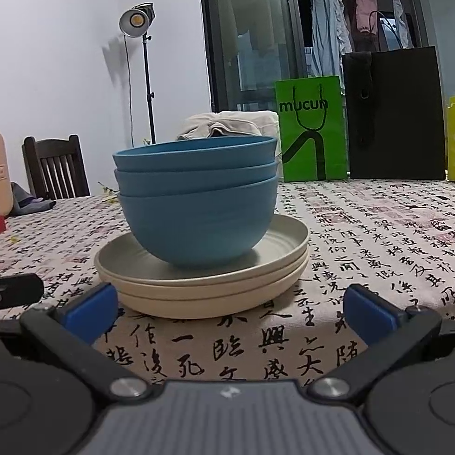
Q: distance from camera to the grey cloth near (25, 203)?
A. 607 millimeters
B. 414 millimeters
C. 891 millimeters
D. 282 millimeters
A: C.
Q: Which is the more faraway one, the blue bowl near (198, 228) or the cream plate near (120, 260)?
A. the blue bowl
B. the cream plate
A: B.
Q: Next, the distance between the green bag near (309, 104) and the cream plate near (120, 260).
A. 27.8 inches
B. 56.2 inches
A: A.
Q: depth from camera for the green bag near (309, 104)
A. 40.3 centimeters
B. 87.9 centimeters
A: B.
